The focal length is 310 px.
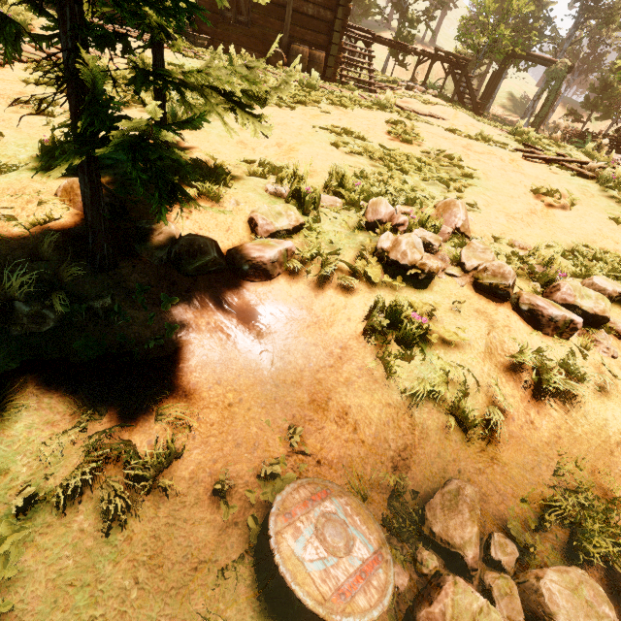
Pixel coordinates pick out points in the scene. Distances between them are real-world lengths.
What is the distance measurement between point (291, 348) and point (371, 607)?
165cm

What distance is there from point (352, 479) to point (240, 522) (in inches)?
31.9

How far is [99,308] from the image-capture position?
2.11 m

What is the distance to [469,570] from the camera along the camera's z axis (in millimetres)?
1979

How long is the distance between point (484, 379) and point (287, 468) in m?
1.81

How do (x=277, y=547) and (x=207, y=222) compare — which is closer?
(x=277, y=547)

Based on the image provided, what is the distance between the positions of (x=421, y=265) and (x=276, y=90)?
1978mm

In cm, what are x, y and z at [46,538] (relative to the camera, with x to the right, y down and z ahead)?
(-138, 119, 162)

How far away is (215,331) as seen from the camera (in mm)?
2488

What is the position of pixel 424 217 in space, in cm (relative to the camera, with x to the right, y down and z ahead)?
(128, -104, 348)

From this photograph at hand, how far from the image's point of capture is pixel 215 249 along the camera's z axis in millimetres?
2666

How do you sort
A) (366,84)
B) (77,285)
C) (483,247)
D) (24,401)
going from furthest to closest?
(366,84), (483,247), (77,285), (24,401)

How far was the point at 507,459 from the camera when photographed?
2451 millimetres

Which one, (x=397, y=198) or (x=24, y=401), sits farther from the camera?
(x=397, y=198)

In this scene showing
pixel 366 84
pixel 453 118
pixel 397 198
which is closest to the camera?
pixel 397 198

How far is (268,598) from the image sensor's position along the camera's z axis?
5.80 ft

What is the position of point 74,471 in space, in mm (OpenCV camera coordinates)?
(-1307, 888, 1718)

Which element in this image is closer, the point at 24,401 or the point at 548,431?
the point at 24,401

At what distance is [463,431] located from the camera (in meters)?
2.47

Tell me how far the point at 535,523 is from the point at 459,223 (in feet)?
9.59

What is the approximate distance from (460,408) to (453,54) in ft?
68.0

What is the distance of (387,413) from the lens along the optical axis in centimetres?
238

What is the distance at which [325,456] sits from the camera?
7.34 ft
